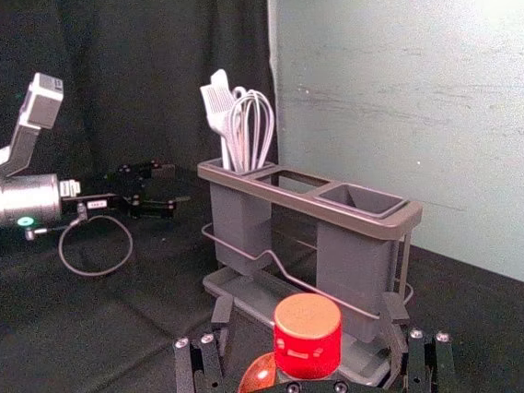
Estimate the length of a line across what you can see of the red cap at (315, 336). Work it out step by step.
True size ≈ 2.8 cm
Edge pixels: (273, 336), (342, 336)
Size in the image = 342 - 273 = 69 px
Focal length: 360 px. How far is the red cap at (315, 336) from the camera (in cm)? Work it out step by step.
Depth = focal length · true size / size in the image = 360 · 2.8 / 69 = 14.6 cm
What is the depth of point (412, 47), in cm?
75.8
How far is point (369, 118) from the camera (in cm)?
86.5
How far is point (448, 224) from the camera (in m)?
0.803
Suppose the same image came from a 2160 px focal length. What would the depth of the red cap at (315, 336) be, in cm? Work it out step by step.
Depth = focal length · true size / size in the image = 2160 · 2.8 / 69 = 87.7 cm
